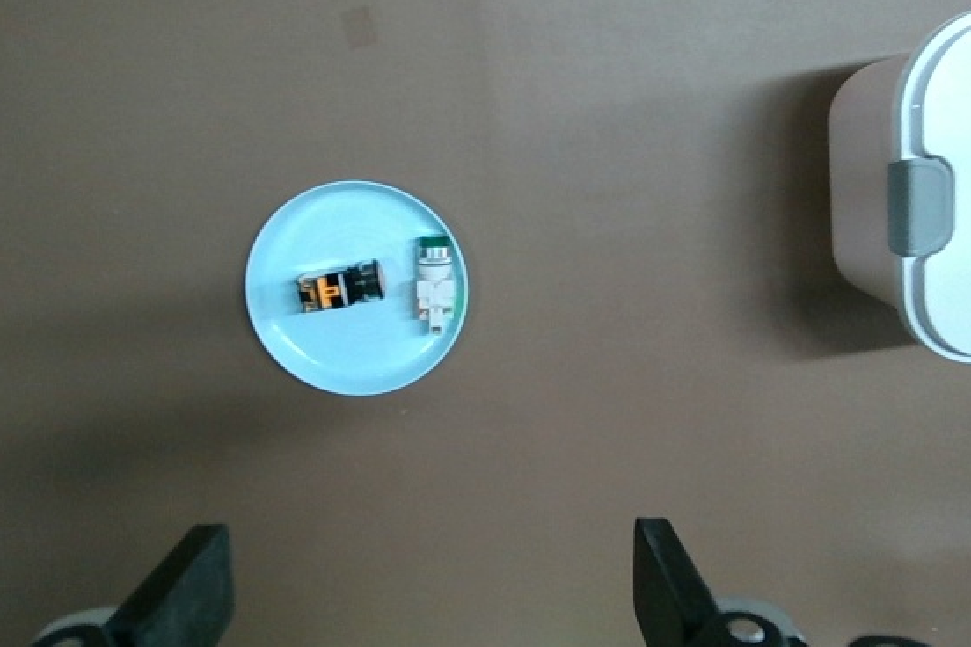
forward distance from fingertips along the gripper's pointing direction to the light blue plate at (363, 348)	0.432 m.
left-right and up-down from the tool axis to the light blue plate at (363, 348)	0.094 m to the left; 0.038 m down.
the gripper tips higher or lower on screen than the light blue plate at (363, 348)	Lower.
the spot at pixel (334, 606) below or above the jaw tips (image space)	Below.
